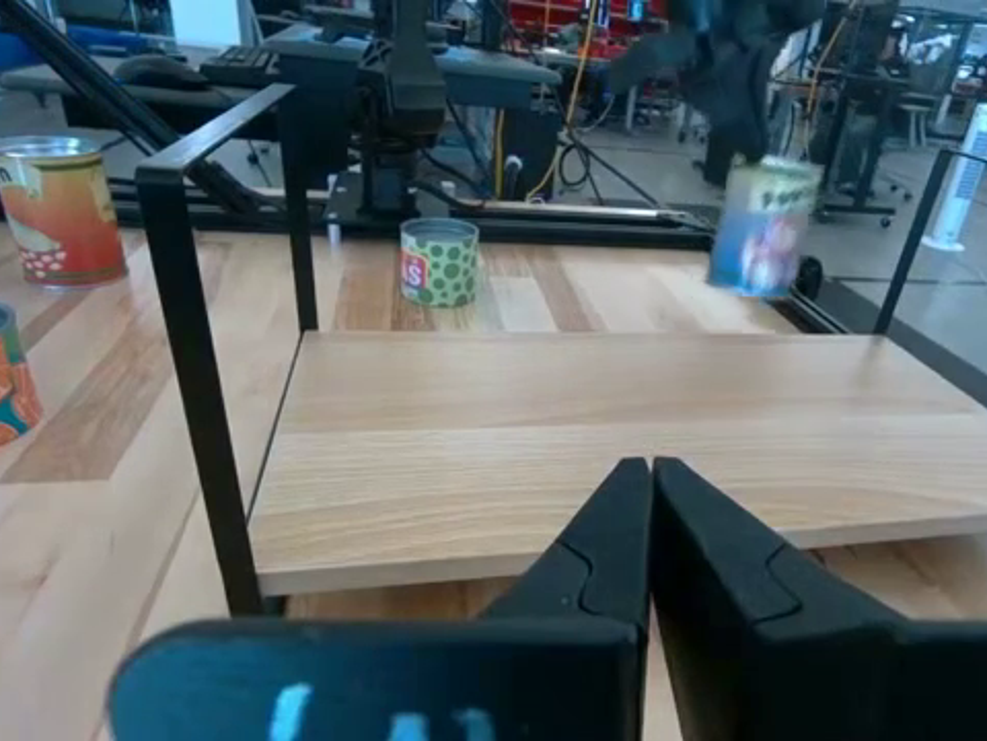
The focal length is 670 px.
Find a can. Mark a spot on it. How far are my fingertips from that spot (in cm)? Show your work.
Where the fingertips would meet: pixel (649, 490), depth ≈ 10.9 cm
Can: pixel (50, 175), depth ≈ 47.6 cm
Ahead = object depth − fingertip depth = 47.6 − 10.9 = 36.7 cm
Right of the fingertips ≈ -39.6 cm
Down from the fingertips ≈ -16.3 cm
Straight-line distance = √(ahead² + right² + down²) = √(36.7² + (-39.6)² + (-16.3)²) = 56.4 cm
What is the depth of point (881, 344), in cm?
48.3
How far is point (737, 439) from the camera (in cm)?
34.7
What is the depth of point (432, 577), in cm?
25.2
